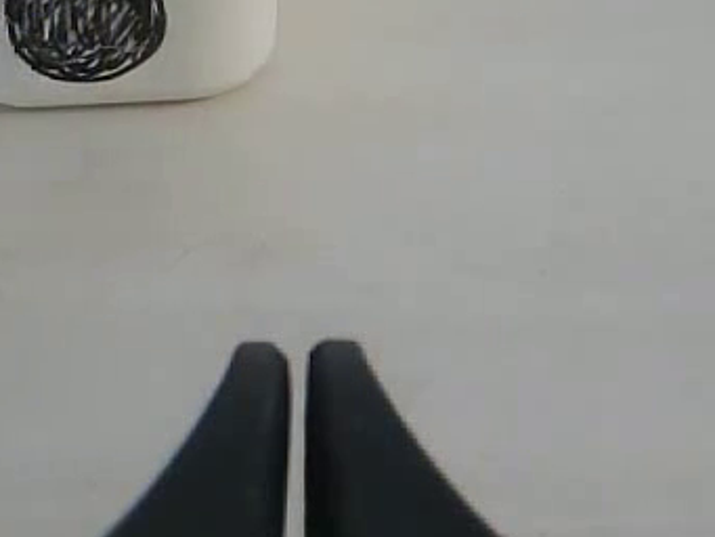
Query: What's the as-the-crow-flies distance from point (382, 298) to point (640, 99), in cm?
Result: 18.7 centimeters
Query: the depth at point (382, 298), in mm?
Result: 386 millimeters
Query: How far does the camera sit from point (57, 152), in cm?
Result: 44.7 centimeters
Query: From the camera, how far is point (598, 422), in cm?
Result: 34.7 centimeters
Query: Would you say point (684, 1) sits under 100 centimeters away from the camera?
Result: yes
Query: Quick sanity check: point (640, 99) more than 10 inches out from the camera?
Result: yes
